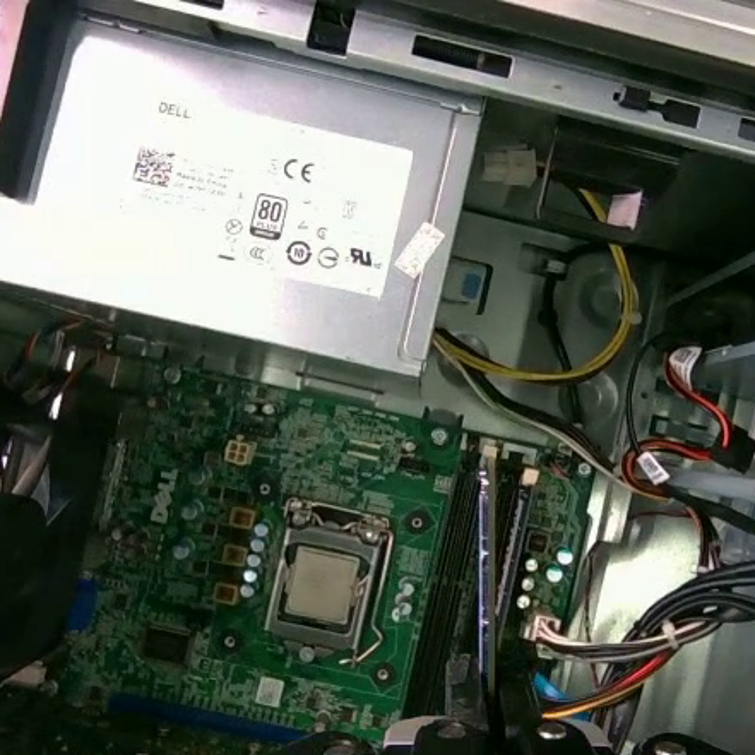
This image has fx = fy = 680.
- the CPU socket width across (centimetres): 4.9
